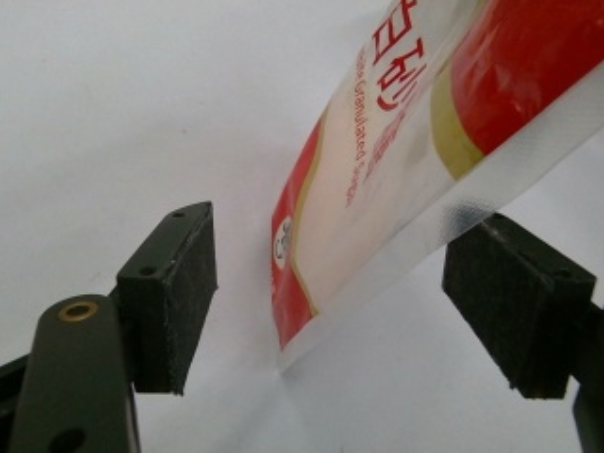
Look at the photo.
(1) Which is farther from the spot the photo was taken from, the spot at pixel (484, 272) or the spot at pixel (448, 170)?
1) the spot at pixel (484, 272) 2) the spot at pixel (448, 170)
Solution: 1
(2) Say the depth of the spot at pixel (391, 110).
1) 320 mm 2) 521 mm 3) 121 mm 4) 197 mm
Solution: 3
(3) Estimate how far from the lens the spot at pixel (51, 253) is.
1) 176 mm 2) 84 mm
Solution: 1
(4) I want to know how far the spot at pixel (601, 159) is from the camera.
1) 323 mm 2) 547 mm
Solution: 1
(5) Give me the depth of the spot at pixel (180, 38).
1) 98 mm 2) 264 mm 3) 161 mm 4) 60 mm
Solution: 2
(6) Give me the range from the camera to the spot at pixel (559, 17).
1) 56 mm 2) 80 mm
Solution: 1
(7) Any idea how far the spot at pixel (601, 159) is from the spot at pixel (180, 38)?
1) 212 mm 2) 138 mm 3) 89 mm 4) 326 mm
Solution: 4
